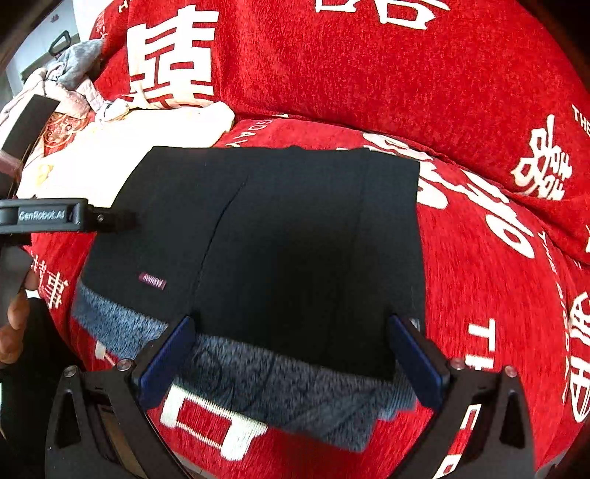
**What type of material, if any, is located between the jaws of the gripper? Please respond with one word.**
Fabric

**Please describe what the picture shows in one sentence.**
The picture shows a folded black garment with a fuzzy bluish-grey section along its lower edge, lying on red fabric with white characters, with two dark gripper jaws in the foreground.

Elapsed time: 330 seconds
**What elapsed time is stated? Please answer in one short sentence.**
The stated elapsed time is 330 seconds.

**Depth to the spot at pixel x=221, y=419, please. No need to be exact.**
around 130 millimetres

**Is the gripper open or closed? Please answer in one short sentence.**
The gripper is open.

